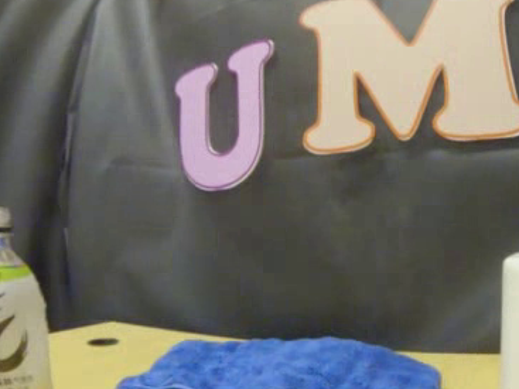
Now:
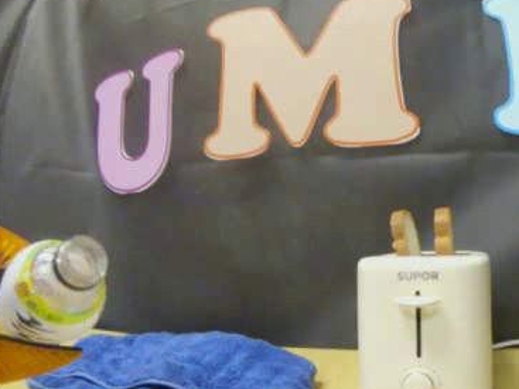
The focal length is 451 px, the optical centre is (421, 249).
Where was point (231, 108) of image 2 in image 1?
[331, 99]
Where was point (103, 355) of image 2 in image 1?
[202, 364]
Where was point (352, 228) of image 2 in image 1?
[465, 226]
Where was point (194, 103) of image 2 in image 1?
[289, 95]
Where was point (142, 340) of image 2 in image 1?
[246, 347]
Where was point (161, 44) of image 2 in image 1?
[248, 35]
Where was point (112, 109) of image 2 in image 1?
[195, 103]
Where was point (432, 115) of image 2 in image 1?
out of view
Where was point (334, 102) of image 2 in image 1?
[442, 93]
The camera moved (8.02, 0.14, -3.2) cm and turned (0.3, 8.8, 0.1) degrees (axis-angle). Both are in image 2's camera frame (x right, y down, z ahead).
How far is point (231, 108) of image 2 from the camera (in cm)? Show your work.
Match in image 1: (331, 99)
Lens distortion: too large to triangulate
Depth by eye ≈ 77.1 cm
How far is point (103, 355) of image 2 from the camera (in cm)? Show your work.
Match in image 1: (202, 364)
Lens distortion: too large to triangulate
Depth by eye ≈ 47.4 cm
